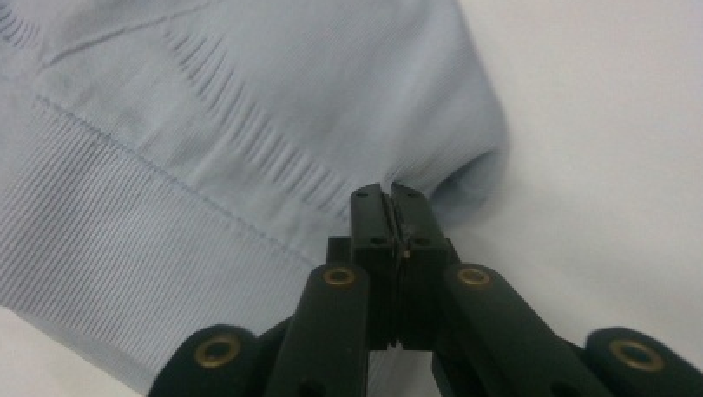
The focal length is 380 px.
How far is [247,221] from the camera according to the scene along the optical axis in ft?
0.48

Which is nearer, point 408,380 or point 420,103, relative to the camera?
point 408,380

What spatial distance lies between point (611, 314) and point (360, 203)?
89mm

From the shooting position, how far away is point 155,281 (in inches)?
5.83

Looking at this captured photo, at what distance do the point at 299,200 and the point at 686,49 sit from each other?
0.18m

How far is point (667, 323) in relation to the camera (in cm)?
11.9

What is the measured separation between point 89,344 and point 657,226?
0.22 m

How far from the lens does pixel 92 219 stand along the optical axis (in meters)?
0.16

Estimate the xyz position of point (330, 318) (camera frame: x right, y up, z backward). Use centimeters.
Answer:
(-0.4, -2.0, -6.4)

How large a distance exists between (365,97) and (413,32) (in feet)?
0.12

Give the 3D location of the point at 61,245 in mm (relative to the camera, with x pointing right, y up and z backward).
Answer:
(-126, -20, -161)

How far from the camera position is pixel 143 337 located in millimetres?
143

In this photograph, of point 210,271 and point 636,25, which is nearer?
point 210,271

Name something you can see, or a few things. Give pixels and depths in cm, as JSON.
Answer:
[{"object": "garment", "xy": [195, 146], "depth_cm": 16.0}]

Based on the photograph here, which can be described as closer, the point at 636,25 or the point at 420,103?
the point at 420,103

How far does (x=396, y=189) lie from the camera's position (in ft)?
0.41

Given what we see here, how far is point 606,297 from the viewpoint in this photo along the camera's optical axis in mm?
124

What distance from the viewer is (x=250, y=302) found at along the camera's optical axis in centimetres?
13.5
